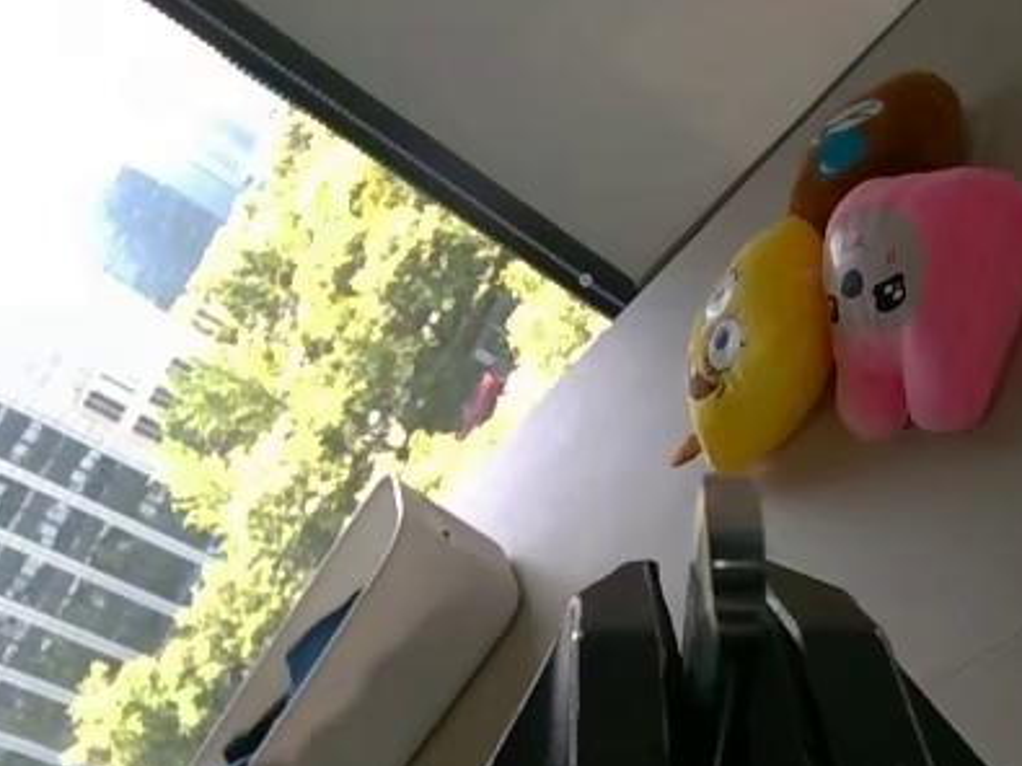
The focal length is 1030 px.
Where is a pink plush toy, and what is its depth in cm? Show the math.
Position in the image: (930, 254)
Edges: (927, 174), (945, 430)
Size in pixels = sqrt((945 - 927)^2 + (430 - 174)^2) = 257 px
Actual size ≈ 8.7 cm
Distance from the camera = focal length * actual size / size in pixels = 1030 * 8.7 / 257 = 34.9 cm
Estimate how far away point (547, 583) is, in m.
0.587
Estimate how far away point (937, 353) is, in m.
0.340
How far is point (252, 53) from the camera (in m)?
0.753
